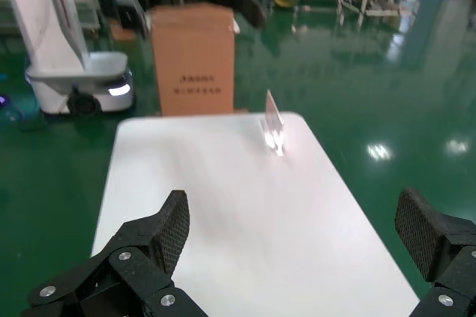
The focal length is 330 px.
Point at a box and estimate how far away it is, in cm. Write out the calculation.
Pixel: (193, 28)
Endpoints: (154, 60), (234, 57)
Span in the image = sqrt((234 - 154)^2 + (60 - 57)^2) = 80 px
Real span: about 35.7 cm
Depth = focal length * real span / span in the image = 330 * 35.7 / 80 = 147.3 cm
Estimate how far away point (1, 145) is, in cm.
168.6
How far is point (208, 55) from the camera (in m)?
1.487
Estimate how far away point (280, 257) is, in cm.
60.4
